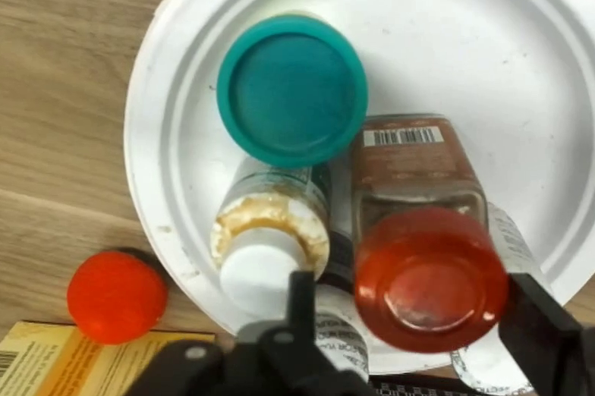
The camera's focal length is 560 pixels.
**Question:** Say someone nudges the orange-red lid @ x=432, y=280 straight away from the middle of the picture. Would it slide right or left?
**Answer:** right

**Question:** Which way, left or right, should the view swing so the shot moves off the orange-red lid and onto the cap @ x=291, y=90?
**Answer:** left

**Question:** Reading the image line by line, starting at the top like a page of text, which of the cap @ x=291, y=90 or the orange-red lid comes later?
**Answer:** the orange-red lid

